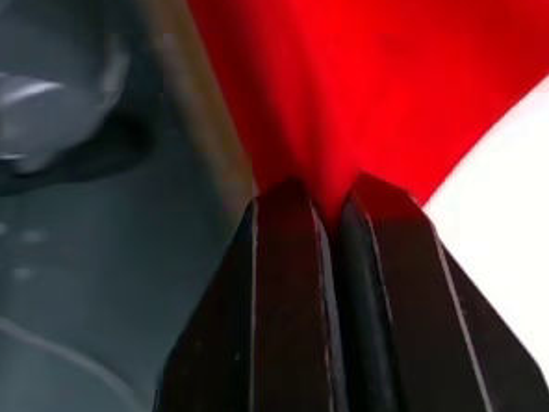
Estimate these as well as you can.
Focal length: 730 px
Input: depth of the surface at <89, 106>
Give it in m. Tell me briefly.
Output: Estimated at 0.473 meters.
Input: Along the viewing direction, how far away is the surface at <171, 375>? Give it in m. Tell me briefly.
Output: I'd say 0.064 meters.
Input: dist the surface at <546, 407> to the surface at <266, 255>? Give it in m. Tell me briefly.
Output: That's roughly 0.029 meters.
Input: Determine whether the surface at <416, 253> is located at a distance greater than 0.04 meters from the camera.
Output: yes
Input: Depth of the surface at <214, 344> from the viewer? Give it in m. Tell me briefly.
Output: The camera is 0.065 meters from the surface at <214, 344>.
